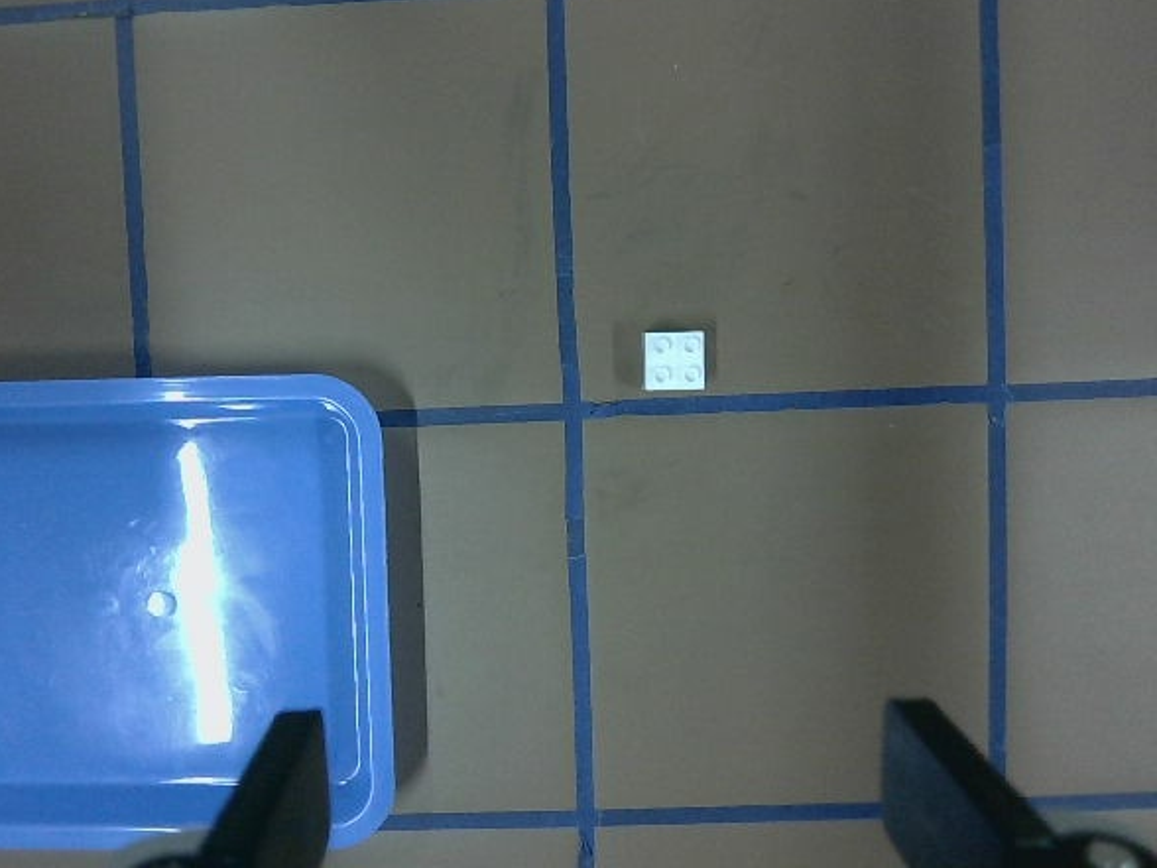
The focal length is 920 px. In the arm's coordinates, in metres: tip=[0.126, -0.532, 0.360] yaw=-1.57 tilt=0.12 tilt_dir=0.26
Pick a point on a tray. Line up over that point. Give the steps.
Tray: pixel (144, 561)
Going straight down, the gripper lands at: (575, 498)
Error right in the image: about -0.251 m
Error up in the image: about -0.032 m
Image right, in the arm's axes = (cos(yaw), sin(yaw)) = (cos(-1.57), sin(-1.57)) = (0.001, -1.000)
Image up, in the arm's axes = (-sin(yaw), cos(yaw)) = (1.000, 0.001)
Move = error right * image right + error up * image up = -0.251 * (0.001, -1.000) + (-0.032) * (1.000, 0.001) = (-0.032, 0.251) m
Goal = tip + move = (0.126, -0.532) + (-0.032, 0.251) = (0.094, -0.281) m
Distance to move = sqrt((-0.032)^2 + 0.251^2) = 0.253 m
Lined up already (within 0.02 m)? 0.253 >= 0.02, so no
